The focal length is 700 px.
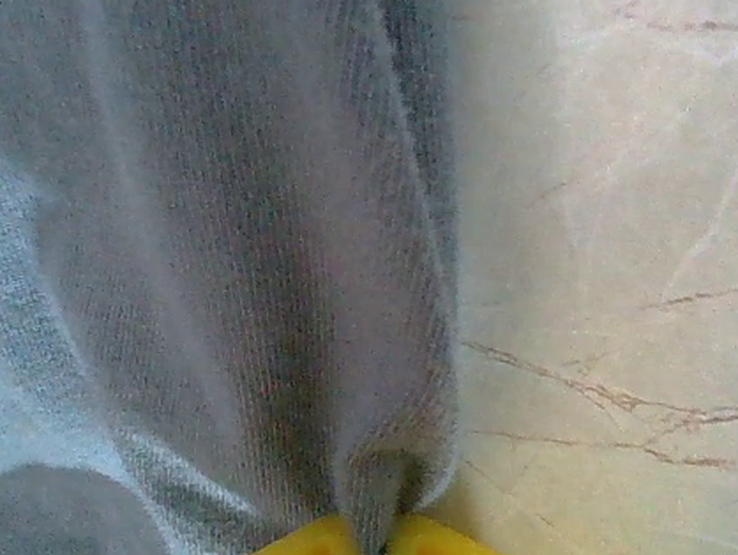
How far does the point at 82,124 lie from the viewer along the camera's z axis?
106mm

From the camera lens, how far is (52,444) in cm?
14.5

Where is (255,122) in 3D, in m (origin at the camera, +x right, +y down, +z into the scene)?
(-0.014, -0.019, 0.084)

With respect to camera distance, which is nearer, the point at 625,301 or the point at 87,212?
the point at 625,301

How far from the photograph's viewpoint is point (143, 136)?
0.294ft

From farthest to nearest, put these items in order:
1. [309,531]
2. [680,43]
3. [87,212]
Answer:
[87,212]
[309,531]
[680,43]

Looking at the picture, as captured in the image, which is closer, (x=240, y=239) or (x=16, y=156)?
(x=240, y=239)

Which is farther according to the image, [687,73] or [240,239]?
[240,239]

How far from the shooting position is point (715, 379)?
70 mm

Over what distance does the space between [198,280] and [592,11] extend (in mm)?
58

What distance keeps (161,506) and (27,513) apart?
73mm

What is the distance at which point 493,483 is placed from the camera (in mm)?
92

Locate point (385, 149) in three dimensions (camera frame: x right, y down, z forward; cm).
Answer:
(0.2, -1.4, 7.7)

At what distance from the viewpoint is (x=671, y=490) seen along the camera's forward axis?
7.8 centimetres

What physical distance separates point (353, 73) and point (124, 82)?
0.032 m

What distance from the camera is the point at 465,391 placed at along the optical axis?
0.290 ft

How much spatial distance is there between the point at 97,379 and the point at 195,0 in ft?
0.215

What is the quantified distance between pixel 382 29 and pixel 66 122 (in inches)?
2.36

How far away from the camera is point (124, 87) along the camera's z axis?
88mm

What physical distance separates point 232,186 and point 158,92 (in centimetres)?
1.5

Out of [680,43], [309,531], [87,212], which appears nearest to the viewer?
[680,43]

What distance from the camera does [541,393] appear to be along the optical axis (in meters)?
0.082

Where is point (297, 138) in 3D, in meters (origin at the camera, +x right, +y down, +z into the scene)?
(-0.008, -0.016, 0.082)
